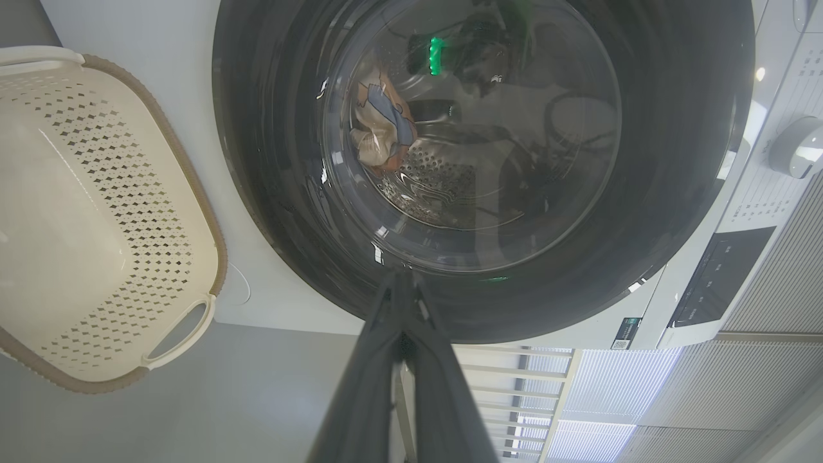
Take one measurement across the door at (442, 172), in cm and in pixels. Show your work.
True size ≈ 43.2 cm
Edges: (231, 172), (717, 172)
Size in pixels = 717 - 231 = 486 px
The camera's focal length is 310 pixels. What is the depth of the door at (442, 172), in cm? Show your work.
Distance from the camera = focal length * true size / size in pixels = 310 * 43.2 / 486 = 27.6 cm
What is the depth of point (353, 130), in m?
0.39
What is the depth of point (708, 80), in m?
0.22
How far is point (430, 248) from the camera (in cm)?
39.8
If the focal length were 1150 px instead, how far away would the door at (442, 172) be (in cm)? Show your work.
Distance from the camera = focal length * true size / size in pixels = 1150 * 43.2 / 486 = 102.2 cm
